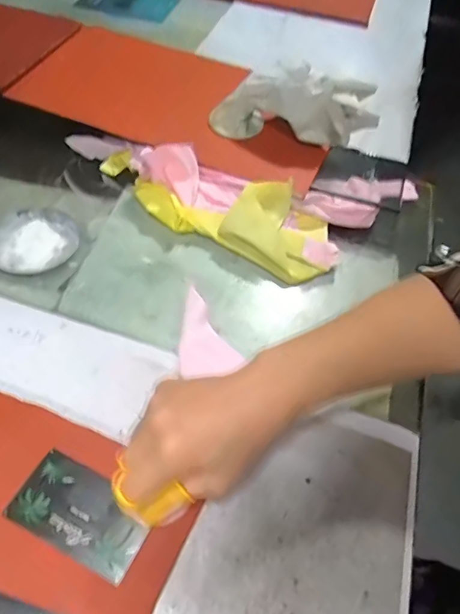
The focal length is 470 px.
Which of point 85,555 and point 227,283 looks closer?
point 85,555

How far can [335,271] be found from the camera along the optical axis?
45.9 cm

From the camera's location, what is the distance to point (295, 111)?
499 millimetres

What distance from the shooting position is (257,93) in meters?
0.511

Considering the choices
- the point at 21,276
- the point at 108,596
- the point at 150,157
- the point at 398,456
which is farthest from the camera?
the point at 150,157

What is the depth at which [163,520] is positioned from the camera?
0.974 feet

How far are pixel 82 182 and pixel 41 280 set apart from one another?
141 mm

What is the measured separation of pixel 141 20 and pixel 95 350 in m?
0.612

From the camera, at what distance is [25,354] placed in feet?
1.222

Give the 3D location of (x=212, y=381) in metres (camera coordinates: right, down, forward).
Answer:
(-0.011, 0.047, 0.297)

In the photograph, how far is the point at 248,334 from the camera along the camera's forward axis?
1.362 ft

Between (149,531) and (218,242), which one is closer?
(149,531)

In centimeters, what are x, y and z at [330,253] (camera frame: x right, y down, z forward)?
(10.0, -5.3, 46.4)

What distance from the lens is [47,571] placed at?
0.276m

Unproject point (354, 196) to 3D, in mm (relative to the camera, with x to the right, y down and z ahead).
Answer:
(136, -121, 512)

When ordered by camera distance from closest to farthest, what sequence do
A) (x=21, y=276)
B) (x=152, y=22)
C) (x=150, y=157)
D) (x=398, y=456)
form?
(x=398, y=456), (x=21, y=276), (x=150, y=157), (x=152, y=22)

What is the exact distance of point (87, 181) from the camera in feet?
1.690

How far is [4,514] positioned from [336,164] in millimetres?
453

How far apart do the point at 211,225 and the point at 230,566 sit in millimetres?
301

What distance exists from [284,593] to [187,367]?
168 mm

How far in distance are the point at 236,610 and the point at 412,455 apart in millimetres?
166

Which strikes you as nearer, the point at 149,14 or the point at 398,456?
the point at 398,456

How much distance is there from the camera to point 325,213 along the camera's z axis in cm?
49.1
